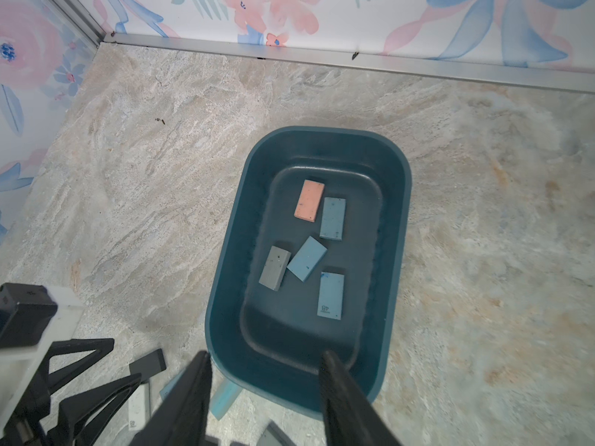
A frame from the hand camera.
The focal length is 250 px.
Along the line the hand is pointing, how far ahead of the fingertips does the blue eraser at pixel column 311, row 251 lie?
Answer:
Still 17.9 centimetres.
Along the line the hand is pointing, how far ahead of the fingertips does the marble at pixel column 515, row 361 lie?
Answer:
Still 9.1 centimetres.
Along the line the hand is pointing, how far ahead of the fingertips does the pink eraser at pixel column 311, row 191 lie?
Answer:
Still 22.3 centimetres.
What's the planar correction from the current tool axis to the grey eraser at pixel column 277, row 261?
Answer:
The sideways and vertical offset from the gripper's axis to the grey eraser at pixel column 277, row 261 is 0.9 centimetres to the right and 7.9 centimetres down.
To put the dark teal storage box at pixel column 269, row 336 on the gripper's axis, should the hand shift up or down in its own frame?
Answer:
Move the gripper down.
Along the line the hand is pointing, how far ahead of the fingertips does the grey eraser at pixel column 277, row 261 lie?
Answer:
Still 17.9 centimetres.
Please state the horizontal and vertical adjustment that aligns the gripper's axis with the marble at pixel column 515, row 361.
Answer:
To center the marble at pixel column 515, row 361 on the tool axis, the gripper moves 22.5 centimetres to the right and 11.9 centimetres down.
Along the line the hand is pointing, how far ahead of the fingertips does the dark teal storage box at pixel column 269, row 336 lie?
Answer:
Still 13.8 centimetres.
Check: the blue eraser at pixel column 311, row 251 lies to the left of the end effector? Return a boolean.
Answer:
False
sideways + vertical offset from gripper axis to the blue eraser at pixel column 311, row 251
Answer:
You'd move 4.8 centimetres to the right and 6.7 centimetres down.
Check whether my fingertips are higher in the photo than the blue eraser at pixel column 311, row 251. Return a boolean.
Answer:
False.
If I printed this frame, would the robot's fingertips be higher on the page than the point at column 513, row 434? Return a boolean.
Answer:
True.
